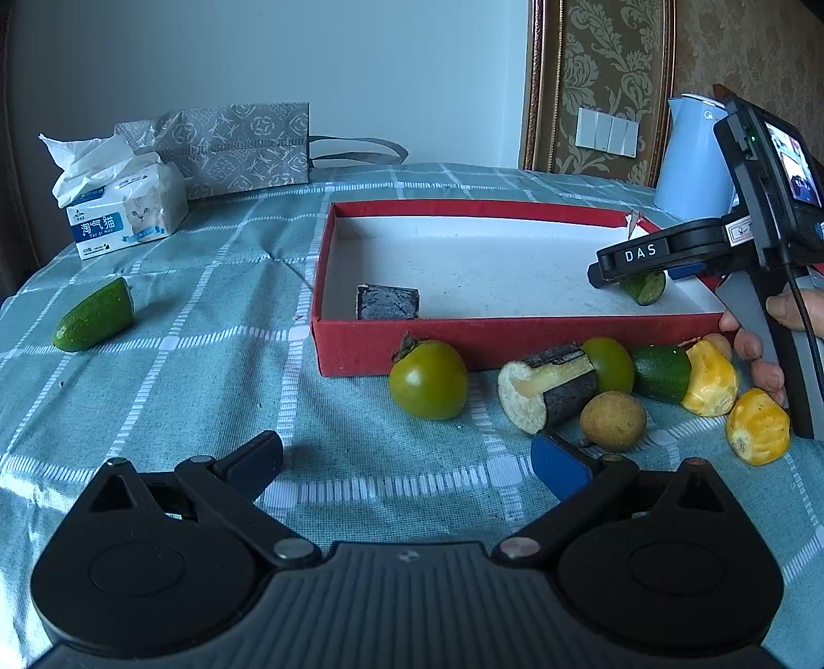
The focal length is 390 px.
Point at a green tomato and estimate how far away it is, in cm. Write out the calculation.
Location: (430, 380)
Edge pixels: (389, 380), (468, 380)
Span in pixels = 468 - 389 = 79 px
Physical span: about 3.4 cm
Distance from the camera = focal length * physical span / span in pixels = 390 * 3.4 / 79 = 16.8 cm
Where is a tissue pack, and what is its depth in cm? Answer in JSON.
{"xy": [141, 207], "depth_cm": 32.1}
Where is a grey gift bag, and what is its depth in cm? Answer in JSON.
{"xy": [233, 147], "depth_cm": 43.2}
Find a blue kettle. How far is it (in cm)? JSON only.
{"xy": [696, 187], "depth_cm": 47.6}
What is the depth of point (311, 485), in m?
0.141
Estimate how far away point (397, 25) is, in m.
0.567
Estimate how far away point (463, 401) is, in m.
0.166
